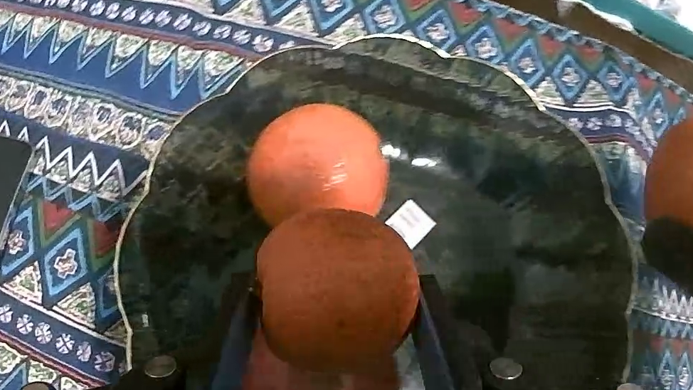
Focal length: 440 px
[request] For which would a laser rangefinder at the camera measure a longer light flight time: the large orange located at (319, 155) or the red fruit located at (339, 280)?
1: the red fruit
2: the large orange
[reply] 2: the large orange
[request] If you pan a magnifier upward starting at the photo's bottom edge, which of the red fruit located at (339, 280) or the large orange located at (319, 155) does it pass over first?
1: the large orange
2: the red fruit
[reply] 2: the red fruit
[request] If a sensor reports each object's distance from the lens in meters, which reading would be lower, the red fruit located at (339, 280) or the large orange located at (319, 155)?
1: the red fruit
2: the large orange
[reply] 1: the red fruit
